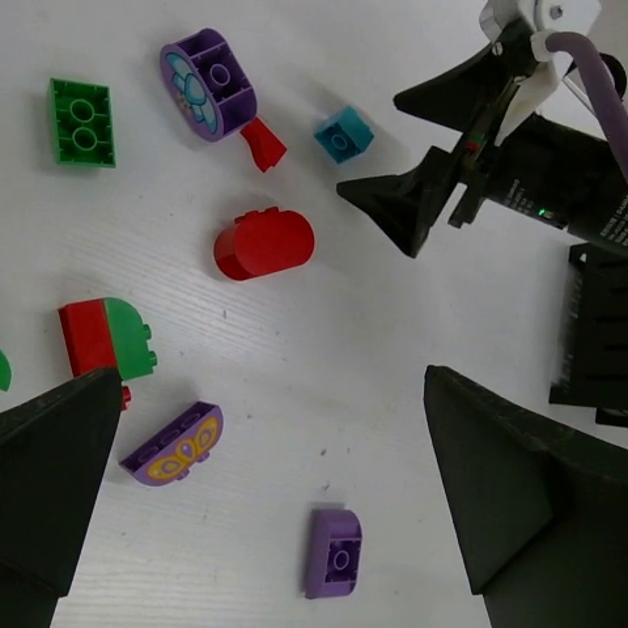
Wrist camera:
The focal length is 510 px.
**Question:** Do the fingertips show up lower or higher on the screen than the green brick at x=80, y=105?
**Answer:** lower

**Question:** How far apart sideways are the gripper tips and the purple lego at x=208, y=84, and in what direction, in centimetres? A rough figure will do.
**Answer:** 4 left

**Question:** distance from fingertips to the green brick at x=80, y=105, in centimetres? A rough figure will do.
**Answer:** 23

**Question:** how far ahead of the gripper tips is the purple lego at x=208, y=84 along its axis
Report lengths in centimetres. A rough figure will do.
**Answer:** 23

